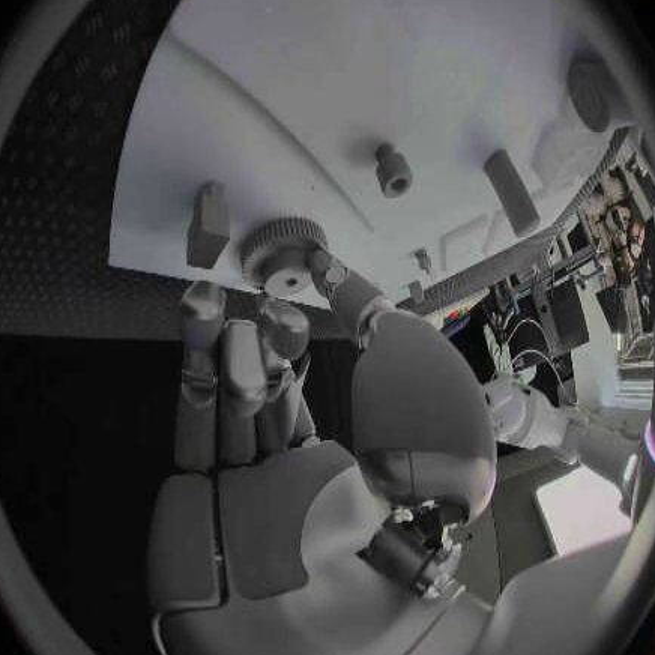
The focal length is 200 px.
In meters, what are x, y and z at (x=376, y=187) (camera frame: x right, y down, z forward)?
(0.024, -0.054, 0.087)

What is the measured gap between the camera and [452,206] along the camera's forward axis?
0.392ft

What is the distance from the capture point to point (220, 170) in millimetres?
68

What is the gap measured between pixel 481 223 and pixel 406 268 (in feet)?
0.311

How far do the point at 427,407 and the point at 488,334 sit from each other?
2.664 m

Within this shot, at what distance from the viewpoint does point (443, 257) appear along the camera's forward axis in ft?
0.703

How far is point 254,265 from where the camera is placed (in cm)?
11.7

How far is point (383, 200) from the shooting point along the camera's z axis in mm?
97

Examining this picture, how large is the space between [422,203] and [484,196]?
0.225ft

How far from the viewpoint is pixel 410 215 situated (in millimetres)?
118

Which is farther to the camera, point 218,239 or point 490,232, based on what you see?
point 490,232

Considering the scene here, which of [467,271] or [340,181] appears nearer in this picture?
[340,181]

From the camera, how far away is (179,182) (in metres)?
0.063

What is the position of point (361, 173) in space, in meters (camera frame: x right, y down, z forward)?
(0.015, -0.053, 0.078)

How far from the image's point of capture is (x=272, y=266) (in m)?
0.117

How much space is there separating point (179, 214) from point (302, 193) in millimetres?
63

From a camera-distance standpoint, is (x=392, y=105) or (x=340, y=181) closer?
(x=392, y=105)
